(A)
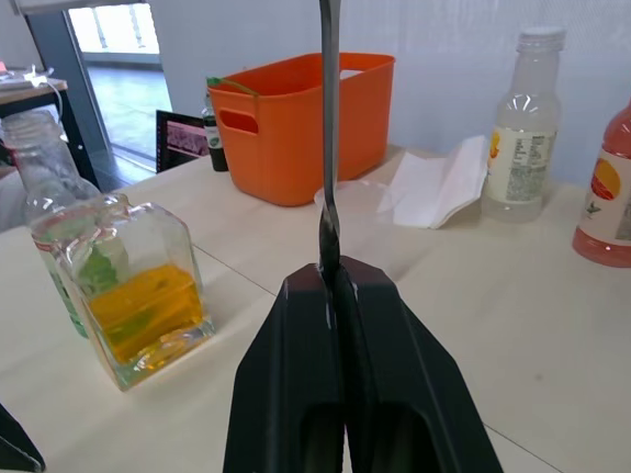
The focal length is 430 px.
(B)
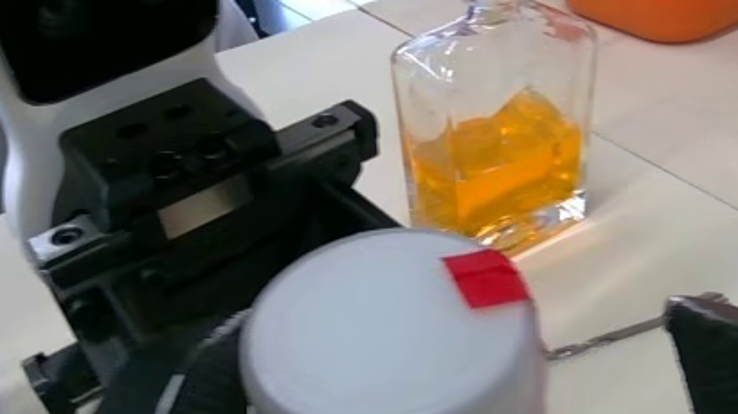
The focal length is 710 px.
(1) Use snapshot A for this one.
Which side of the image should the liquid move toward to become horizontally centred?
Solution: right
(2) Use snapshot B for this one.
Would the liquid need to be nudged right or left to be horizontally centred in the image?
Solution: left
